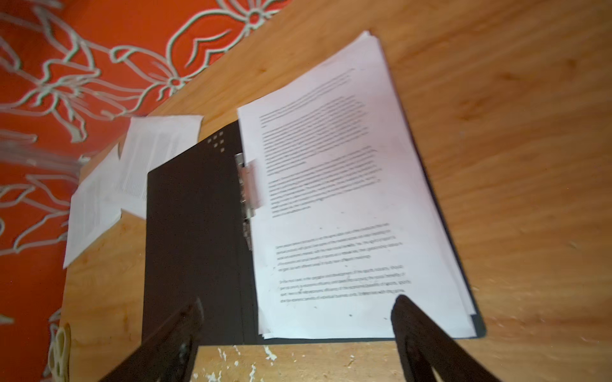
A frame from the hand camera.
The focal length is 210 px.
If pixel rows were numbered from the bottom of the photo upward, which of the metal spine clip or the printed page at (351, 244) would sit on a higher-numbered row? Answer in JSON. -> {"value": "the metal spine clip"}
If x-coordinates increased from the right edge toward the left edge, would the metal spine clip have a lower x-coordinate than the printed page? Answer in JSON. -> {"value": "no"}
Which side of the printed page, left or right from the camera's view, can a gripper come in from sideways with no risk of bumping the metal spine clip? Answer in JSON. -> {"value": "right"}
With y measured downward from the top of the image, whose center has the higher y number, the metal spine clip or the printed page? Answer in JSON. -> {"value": "the printed page"}
